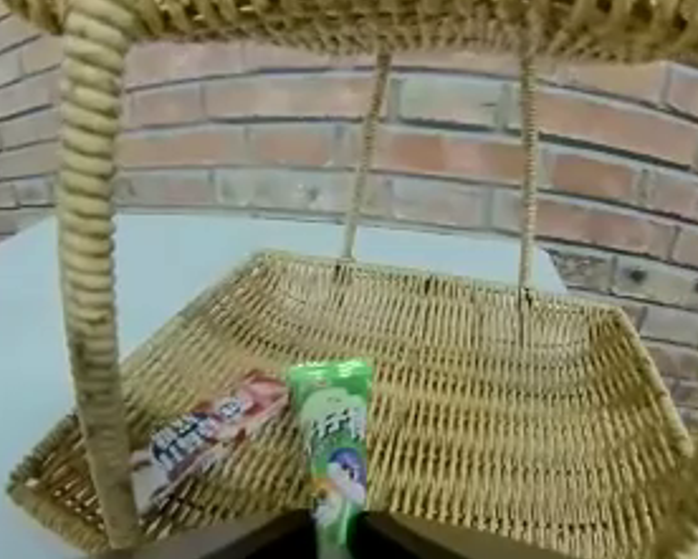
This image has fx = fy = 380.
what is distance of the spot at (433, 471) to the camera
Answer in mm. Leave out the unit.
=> 161
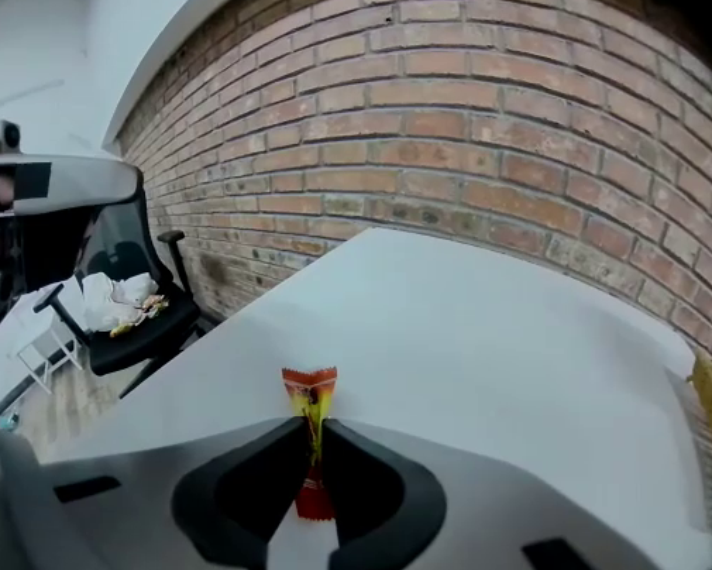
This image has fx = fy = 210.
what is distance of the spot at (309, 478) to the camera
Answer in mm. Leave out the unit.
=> 83
